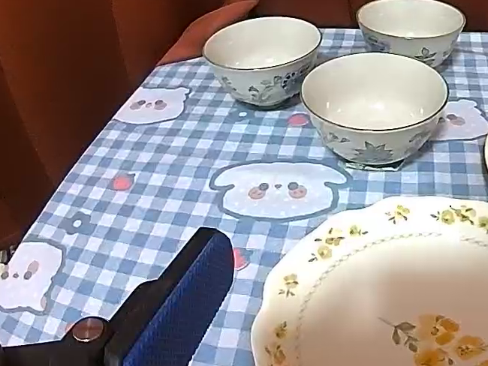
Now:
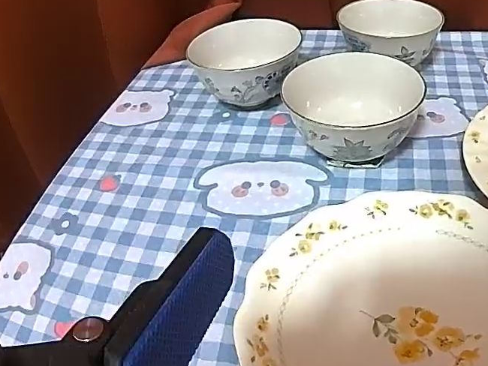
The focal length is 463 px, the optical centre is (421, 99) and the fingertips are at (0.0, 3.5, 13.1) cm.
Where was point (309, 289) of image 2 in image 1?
[328, 295]
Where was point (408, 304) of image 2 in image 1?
[429, 312]
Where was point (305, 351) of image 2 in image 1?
[323, 359]
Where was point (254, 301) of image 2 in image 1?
[272, 308]
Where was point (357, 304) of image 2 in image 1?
[377, 312]
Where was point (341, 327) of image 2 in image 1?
[361, 335]
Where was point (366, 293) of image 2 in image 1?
[385, 300]
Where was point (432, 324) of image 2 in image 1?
[453, 332]
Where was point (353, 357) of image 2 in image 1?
[373, 365]
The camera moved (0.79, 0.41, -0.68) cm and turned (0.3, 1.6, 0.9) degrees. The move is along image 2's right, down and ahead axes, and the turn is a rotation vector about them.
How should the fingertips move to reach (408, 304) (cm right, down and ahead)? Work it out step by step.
Same point in image 1: (429, 312)
Lens distortion: too large to triangulate
Depth by eye: about 29.0 cm
Right of the camera: about -0.8 cm
Down from the camera: about 13.9 cm
From the fingertips = (right, down, depth) - fingertips = (-0.8, 13.9, 29.0) - (0.0, 3.5, 13.1) = (-0.8, 10.4, 15.9) cm
If I closed now, would that point be between the fingertips? no
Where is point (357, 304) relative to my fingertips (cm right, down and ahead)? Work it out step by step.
Same point in image 1: (377, 312)
Lens distortion: significant, but it mostly cancels in the depth
With the camera's turn undone = (377, 312) rotated by (-0.3, -1.6, -0.9) degrees = (367, 316)
Disparity in y = 316 - 304 = 12 px
Pixels from centre = 316 - 99 = 217 px
Depth = (focal length * move down - pixels from centre * move ahead) / disparity = (463 * 0.41 - 217 * (-0.68)) / 12 = (189.83 - (-147.56)) / 12 = 337.39 / 12 = 28.1 cm
Right of the camera: about -4.2 cm
Down from the camera: about 13.6 cm
From the fingertips = (right, down, depth) - fingertips = (-4.2, 13.6, 28.1) - (0.0, 3.5, 13.1) = (-4.2, 10.1, 15.0) cm
If I closed now, would that point be between the fingertips? no
